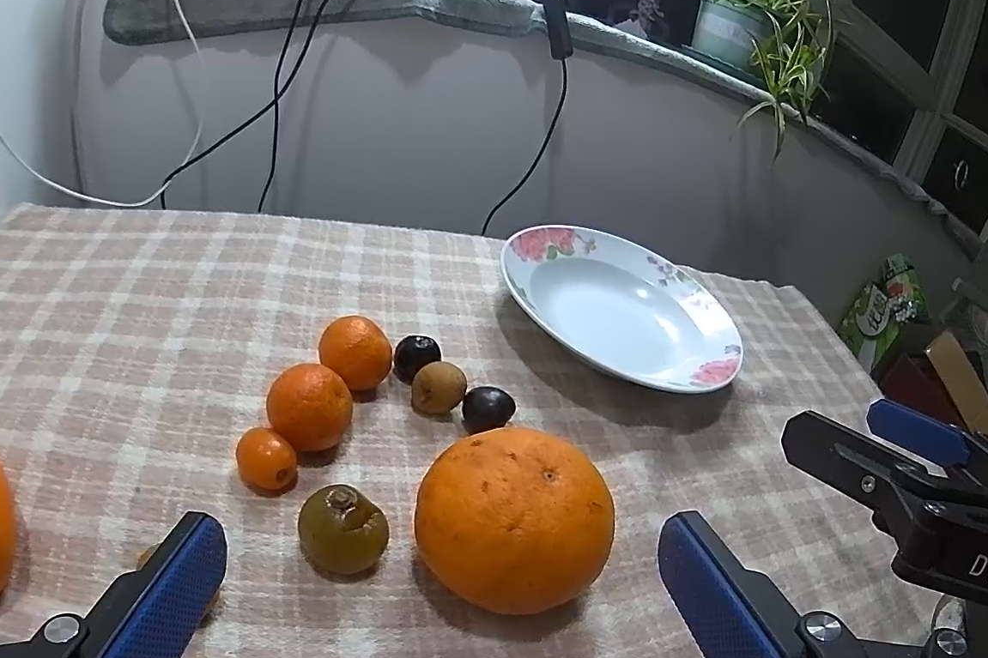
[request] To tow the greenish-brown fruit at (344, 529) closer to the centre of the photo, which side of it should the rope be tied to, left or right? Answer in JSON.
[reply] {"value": "right"}
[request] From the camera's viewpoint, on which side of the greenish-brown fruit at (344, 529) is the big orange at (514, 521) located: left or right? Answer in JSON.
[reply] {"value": "right"}
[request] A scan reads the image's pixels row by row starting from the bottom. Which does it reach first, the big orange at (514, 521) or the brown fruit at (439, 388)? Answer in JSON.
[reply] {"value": "the big orange"}
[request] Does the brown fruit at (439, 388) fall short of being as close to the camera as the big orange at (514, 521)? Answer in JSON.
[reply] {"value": "yes"}
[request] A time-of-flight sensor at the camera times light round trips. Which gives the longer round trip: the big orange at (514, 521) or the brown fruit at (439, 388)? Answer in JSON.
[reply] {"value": "the brown fruit"}
